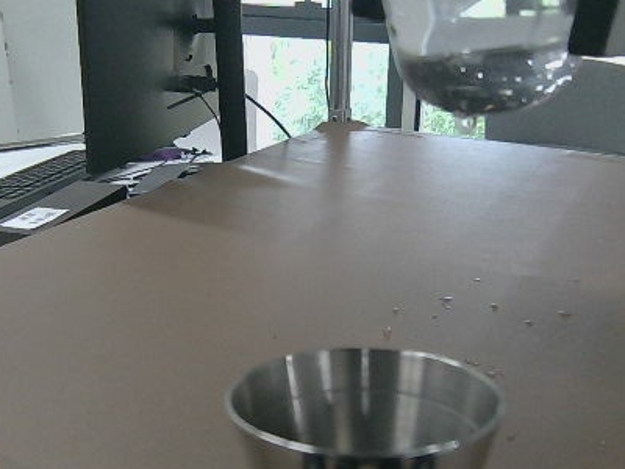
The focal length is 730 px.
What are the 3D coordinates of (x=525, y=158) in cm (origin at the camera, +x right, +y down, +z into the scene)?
(33.2, -11.8, 114.1)

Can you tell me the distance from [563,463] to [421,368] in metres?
0.33

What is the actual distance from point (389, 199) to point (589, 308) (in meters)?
0.35

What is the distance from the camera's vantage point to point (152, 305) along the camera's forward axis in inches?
24.62

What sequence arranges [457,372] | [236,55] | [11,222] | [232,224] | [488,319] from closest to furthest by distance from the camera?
1. [457,372]
2. [488,319]
3. [232,224]
4. [11,222]
5. [236,55]

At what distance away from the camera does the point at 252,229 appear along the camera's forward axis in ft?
2.66

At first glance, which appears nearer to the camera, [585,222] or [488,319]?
[488,319]

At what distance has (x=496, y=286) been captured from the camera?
0.67 meters

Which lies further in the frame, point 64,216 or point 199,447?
point 64,216

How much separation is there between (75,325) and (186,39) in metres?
0.63

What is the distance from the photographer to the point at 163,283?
26.33 inches

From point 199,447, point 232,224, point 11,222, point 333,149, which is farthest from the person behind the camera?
point 333,149

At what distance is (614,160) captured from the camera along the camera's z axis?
1136 millimetres

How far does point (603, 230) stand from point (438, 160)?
13.60 inches

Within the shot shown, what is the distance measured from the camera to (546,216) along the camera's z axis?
34.11 inches

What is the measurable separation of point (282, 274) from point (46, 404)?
0.27m

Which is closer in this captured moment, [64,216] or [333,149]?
[64,216]

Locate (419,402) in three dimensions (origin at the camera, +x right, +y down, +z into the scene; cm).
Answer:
(2.1, 3.4, 14.4)

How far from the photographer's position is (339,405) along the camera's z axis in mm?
148

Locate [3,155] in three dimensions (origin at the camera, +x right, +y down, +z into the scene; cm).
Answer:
(-63.6, -16.2, 150.0)

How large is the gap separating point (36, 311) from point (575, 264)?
1.668 ft

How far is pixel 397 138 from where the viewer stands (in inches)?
49.80

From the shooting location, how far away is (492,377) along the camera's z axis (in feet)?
1.71
